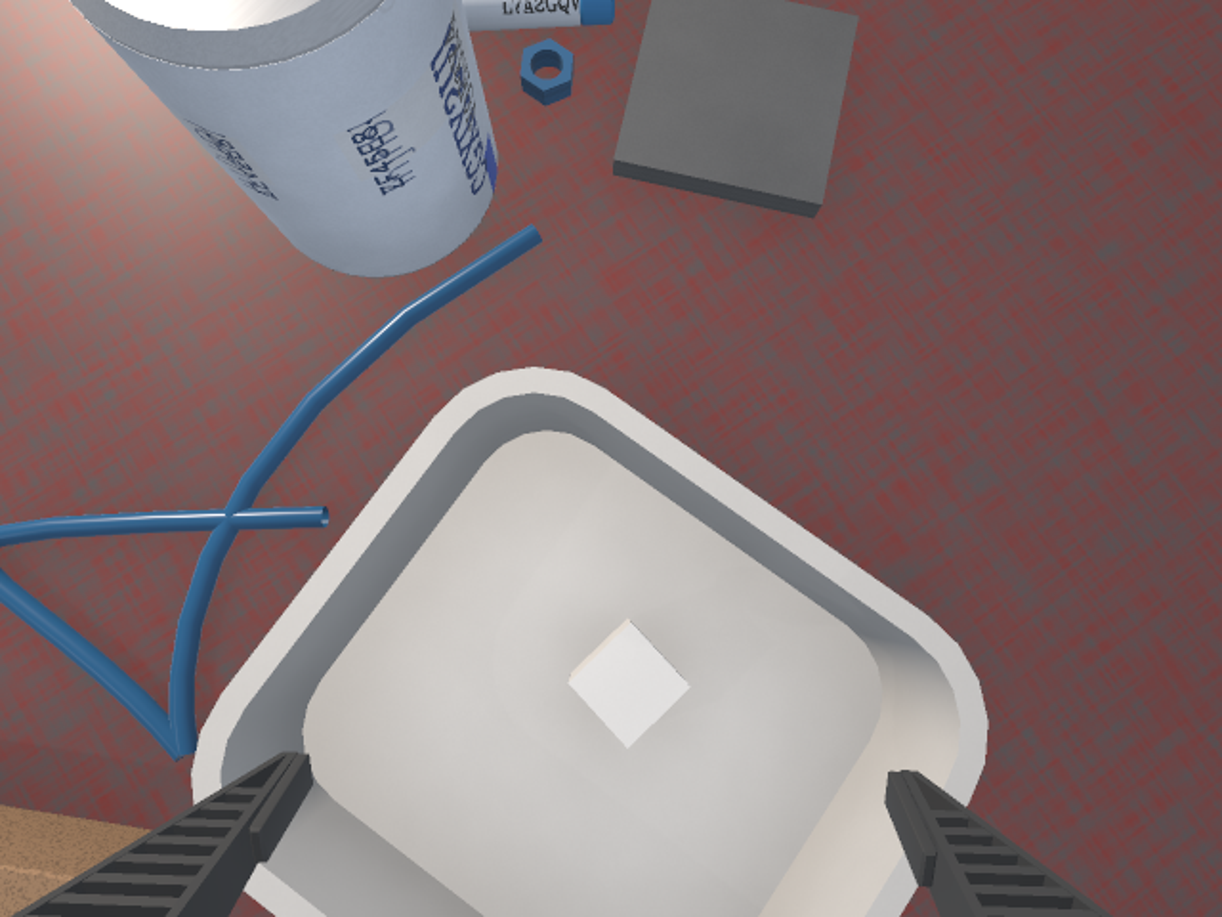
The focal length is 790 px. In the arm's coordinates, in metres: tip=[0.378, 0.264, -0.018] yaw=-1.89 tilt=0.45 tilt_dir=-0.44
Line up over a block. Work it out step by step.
Block: at (627, 682)
Going straight down, the gripper lands at: (595, 704)
Gap right in the image ≈ 0.009 m
Gap up in the image ≈ 0.009 m
Image right, in the arm's axes = (cos(yaw), sin(yaw)) = (cos(-1.89), sin(-1.89)) = (-0.314, -0.949)
Image up, in the arm's axes = (-sin(yaw), cos(yaw)) = (0.949, -0.314)
Move = gap right * image right + gap up * image up = 0.009 * (-0.314, -0.949) + 0.009 * (0.949, -0.314) = (0.006, -0.011) m
Goal = tip + move = (0.378, 0.264) + (0.006, -0.011) = (0.384, 0.253) m
Length of the move = sqrt(0.006^2 + (-0.011)^2) = 0.013 m
Lined up already (within 0.02 m)? 0.013 < 0.02, so yes
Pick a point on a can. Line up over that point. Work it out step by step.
Can: at (327, 115)
Going straight down, the gripper lands at: (595, 704)
Gap right in the image ≈ -0.058 m
Gap up in the image ≈ 0.128 m
Image right, in the arm's axes = (cos(yaw), sin(yaw)) = (cos(-1.89), sin(-1.89)) = (-0.314, -0.949)
Image up, in the arm's axes = (-sin(yaw), cos(yaw)) = (0.949, -0.314)
Move = gap right * image right + gap up * image up = -0.058 * (-0.314, -0.949) + 0.128 * (0.949, -0.314) = (0.140, 0.015) m
Goal = tip + move = (0.378, 0.264) + (0.140, 0.015) = (0.518, 0.279) m
Length of the move = sqrt(0.140^2 + 0.015^2) = 0.141 m
Lined up already (within 0.02 m)? 0.141 >= 0.02, so no
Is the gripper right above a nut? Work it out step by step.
Nut: at (541, 60)
Going straight down, the gripper lands at: (595, 704)
Gap right in the image ≈ -0.024 m
Gap up in the image ≈ 0.202 m
Image right, in the arm's axes = (cos(yaw), sin(yaw)) = (cos(-1.89), sin(-1.89)) = (-0.314, -0.949)
Image up, in the arm's axes = (-sin(yaw), cos(yaw)) = (0.949, -0.314)
Move = gap right * image right + gap up * image up = -0.024 * (-0.314, -0.949) + 0.202 * (0.949, -0.314) = (0.199, -0.041) m
Goal = tip + move = (0.378, 0.264) + (0.199, -0.041) = (0.577, 0.223) m
Length of the move = sqrt(0.199^2 + (-0.041)^2) = 0.203 m
Lined up (within 0.02 m)? 0.203 >= 0.02, so no
